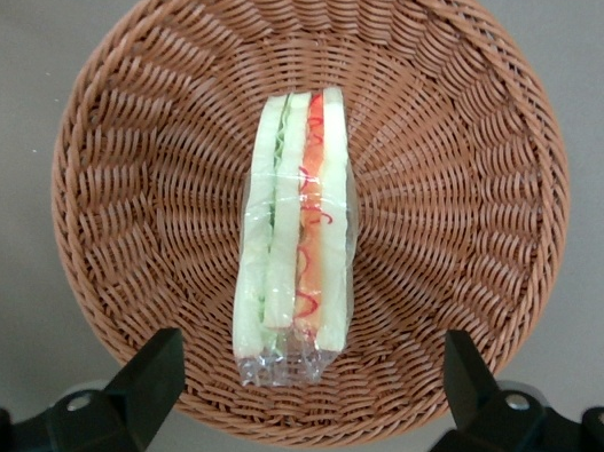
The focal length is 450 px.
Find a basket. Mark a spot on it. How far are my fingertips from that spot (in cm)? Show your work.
Where the fingertips would meet: at (317, 337), depth ≈ 16.3 cm
Basket: at (462, 142), depth ≈ 28.7 cm
Forward = object depth − fingertip depth = 28.7 − 16.3 = 12.4 cm
Right of the fingertips ≈ 8.5 cm
Down from the fingertips ≈ -8.6 cm
Total distance = √(forward² + right² + down²) = √(12.4² + 8.5² + (-8.6)²) = 17.3 cm
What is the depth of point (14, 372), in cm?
32.9
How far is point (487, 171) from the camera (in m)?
0.285
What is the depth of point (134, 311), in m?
0.277
